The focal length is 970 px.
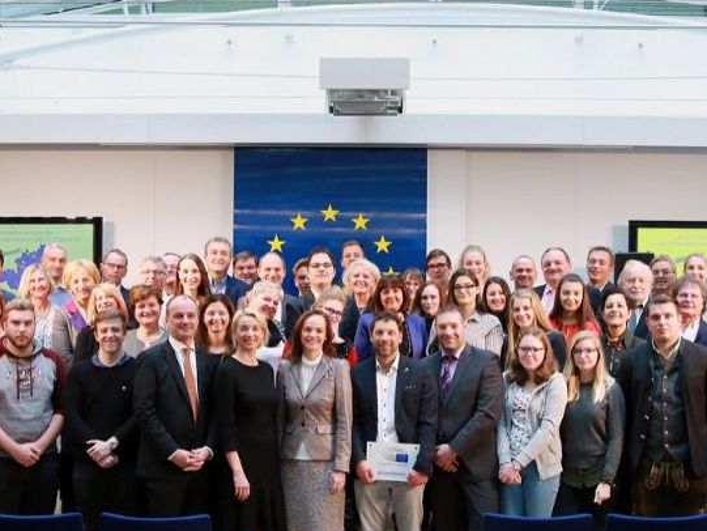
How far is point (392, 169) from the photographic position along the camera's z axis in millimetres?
9418

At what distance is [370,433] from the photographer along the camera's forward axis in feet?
17.1

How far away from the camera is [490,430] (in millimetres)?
5086

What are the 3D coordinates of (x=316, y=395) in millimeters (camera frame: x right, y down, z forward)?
(-191, 683, 5078)

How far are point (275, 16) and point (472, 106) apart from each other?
2.57 metres

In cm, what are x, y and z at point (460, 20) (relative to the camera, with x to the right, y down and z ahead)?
(122, -278, 1096)

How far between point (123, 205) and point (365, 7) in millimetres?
3587

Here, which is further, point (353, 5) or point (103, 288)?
point (353, 5)

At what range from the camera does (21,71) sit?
11.8 metres

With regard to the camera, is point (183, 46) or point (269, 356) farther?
point (183, 46)

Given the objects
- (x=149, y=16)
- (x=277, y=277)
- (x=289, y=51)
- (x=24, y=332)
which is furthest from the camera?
(x=289, y=51)

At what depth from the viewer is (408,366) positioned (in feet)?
17.0

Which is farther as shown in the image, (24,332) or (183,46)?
(183,46)

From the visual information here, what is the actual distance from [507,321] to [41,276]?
2.95 meters

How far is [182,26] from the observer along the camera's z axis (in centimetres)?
1096

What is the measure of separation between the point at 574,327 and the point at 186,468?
2.41m

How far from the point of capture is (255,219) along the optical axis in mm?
9552

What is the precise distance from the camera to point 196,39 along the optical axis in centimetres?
1192

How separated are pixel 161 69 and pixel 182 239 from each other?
10.3ft

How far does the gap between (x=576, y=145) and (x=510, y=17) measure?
3.20 m

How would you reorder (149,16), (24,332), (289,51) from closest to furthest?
(24,332)
(149,16)
(289,51)

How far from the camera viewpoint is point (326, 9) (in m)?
11.3

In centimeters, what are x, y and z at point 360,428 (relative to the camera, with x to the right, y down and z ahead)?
(4, 88, 524)
